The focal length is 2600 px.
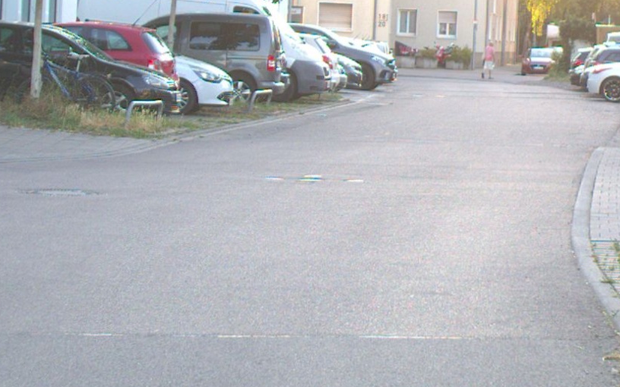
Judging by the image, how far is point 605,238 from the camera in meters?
20.9

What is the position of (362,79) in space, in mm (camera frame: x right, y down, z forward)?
(1199, -2623, 60220)

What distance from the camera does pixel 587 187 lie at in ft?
90.9

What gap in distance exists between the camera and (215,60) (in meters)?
45.4

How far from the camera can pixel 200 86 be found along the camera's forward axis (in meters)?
43.6

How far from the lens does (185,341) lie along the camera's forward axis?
13637 mm

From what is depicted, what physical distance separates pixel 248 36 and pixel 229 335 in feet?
119

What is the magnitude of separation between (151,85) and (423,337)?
25952 mm

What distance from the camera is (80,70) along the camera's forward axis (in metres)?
38.6

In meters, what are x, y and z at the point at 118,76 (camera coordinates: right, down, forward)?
(-2.82, -1.71, 38.25)

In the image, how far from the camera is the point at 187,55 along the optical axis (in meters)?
43.0

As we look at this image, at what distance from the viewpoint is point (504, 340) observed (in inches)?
547

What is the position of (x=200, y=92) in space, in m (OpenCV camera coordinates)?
(-1.71, -1.55, 40.38)

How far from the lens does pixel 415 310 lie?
50.6ft
